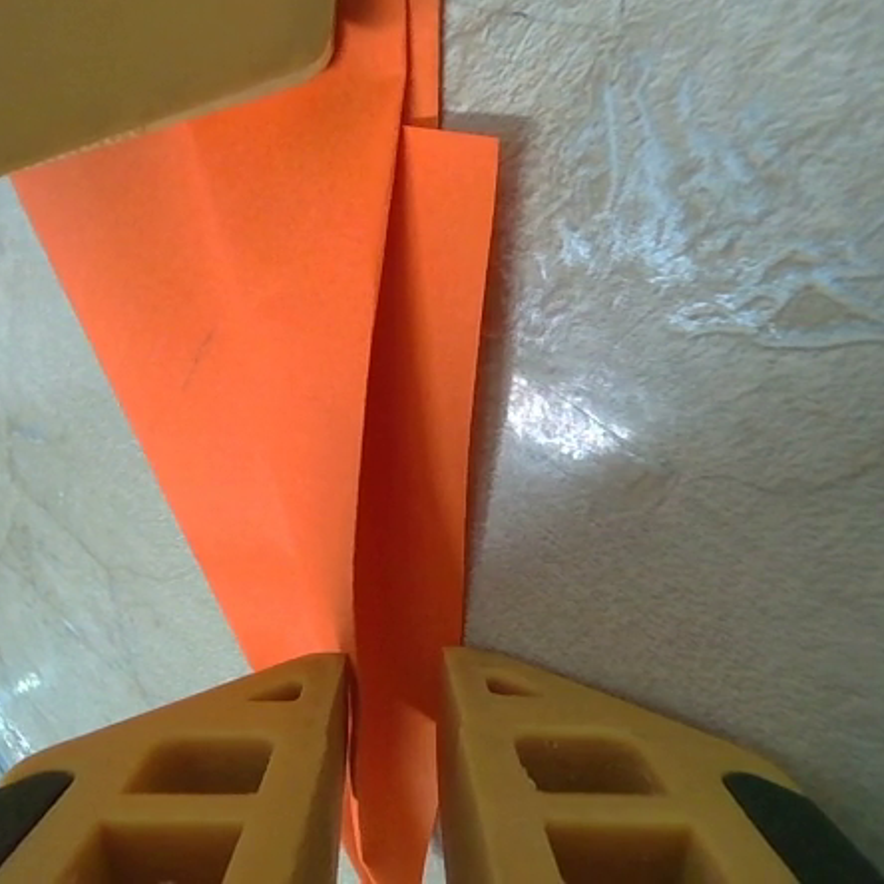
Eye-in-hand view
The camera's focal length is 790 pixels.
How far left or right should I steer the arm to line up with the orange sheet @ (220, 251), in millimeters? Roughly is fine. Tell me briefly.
About 23 millimetres to the left.
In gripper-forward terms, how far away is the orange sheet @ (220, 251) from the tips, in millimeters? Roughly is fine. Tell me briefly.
30 millimetres forward.
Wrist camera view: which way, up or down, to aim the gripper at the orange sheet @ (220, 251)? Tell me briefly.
Should be up.
